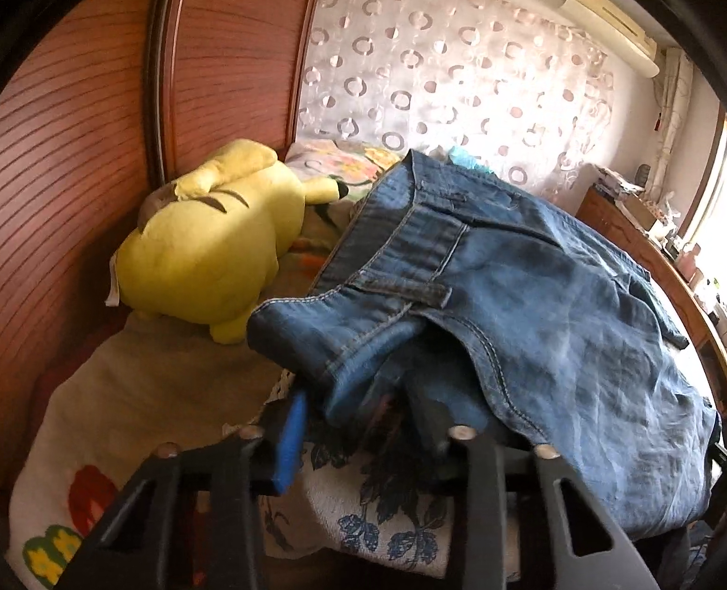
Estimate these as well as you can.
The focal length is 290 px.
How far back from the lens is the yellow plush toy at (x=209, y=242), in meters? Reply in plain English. The estimated depth of the yellow plush toy at (x=209, y=242) from the camera is 0.287 meters.
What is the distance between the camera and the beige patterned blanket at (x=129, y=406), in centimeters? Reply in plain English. In camera coordinates, the beige patterned blanket at (x=129, y=406) has a depth of 26.5 centimeters.
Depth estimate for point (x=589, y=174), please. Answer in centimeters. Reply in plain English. Measured from the camera, point (x=589, y=174) is 161.9 centimeters away.
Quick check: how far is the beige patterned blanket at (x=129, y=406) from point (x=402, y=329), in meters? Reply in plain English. The beige patterned blanket at (x=129, y=406) and point (x=402, y=329) are 0.367 meters apart.
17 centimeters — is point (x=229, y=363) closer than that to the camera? Nope.
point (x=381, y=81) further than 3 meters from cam Nope.
